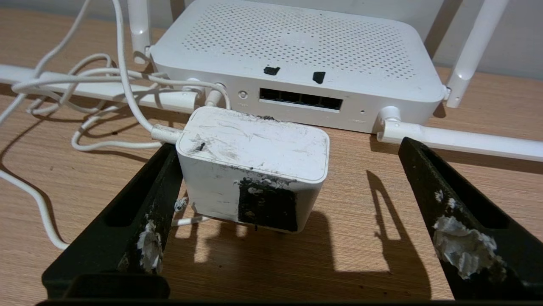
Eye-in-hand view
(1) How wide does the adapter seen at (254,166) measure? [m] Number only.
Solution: 0.050
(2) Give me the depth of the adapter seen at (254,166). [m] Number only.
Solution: 0.088
